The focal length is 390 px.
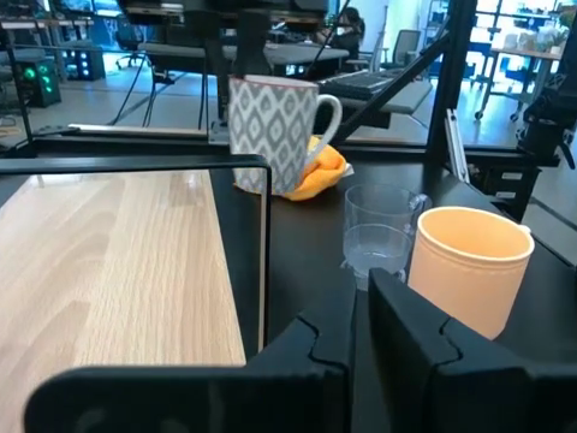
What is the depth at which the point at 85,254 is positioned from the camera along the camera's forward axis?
328mm

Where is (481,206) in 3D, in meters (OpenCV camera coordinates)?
(0.287, -0.015, 0.552)

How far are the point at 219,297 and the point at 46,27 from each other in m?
5.39

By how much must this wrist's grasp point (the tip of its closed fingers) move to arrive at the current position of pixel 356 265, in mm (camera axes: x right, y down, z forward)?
(46, 27, 265)

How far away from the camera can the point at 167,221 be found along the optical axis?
0.38 meters

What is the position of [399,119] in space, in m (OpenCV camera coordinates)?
(0.273, -0.237, 0.932)

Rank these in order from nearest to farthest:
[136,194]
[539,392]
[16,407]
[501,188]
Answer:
[539,392] < [16,407] < [136,194] < [501,188]

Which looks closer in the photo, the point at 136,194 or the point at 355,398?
the point at 355,398

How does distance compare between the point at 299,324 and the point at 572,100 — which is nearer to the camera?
the point at 299,324

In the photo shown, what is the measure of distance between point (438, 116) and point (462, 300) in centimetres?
53.8

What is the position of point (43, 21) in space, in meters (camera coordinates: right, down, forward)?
(-2.607, -2.096, 4.434)

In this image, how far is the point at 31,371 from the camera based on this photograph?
0.723 ft

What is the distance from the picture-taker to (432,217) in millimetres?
309

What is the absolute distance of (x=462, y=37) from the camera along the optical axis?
650mm

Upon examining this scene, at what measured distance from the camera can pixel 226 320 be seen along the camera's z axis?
25.2 centimetres

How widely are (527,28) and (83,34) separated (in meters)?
5.03

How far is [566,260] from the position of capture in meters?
0.42

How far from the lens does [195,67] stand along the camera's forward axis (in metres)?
1.12

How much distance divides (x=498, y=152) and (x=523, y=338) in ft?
1.90

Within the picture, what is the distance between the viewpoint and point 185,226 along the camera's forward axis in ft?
1.22

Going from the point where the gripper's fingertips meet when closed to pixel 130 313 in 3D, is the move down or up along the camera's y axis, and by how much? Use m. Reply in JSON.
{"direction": "down", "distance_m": 0.043}

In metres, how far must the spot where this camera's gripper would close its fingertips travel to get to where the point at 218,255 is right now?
0.23

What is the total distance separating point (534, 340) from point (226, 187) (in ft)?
1.40

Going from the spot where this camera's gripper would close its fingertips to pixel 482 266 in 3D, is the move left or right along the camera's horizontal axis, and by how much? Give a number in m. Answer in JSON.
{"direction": "right", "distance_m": 0.111}

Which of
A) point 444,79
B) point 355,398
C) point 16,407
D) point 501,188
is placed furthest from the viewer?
point 501,188

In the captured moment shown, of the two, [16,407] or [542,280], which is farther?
[542,280]

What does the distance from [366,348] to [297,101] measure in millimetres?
216
